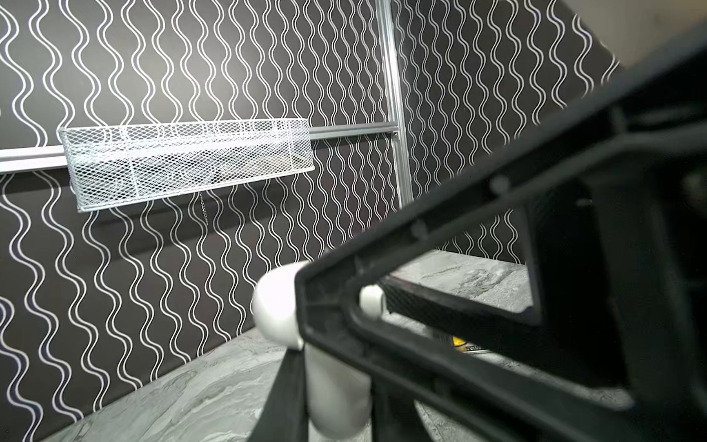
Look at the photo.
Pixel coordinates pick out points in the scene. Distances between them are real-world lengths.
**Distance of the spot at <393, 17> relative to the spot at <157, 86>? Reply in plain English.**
The distance of the spot at <157, 86> from the spot at <393, 17> is about 0.746 m.

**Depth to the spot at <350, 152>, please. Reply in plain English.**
From the viewpoint of this photo, the spot at <350, 152> is 0.849 m away.

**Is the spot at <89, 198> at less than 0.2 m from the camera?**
No.

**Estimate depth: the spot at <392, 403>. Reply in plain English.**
Measured from the camera, the spot at <392, 403> is 0.069 m away.

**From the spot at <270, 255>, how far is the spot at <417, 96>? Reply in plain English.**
The vector from the spot at <270, 255> to the spot at <417, 96> has a length of 0.653 m.

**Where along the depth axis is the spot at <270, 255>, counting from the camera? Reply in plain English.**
Relative to the camera, the spot at <270, 255> sits at a depth of 0.689 m.

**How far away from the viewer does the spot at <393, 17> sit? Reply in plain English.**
The spot at <393, 17> sits 0.873 m from the camera.

